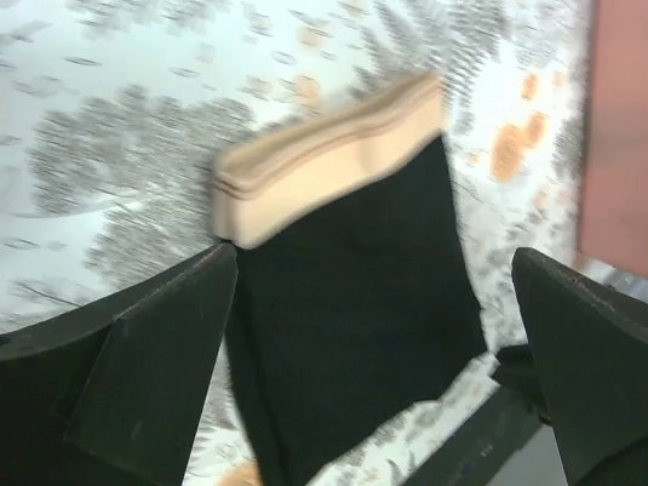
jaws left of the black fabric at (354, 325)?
nope

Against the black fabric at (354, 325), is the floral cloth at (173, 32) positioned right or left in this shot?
left

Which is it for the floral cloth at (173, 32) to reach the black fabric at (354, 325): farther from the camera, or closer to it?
farther

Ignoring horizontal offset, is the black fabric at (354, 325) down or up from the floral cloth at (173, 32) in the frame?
down

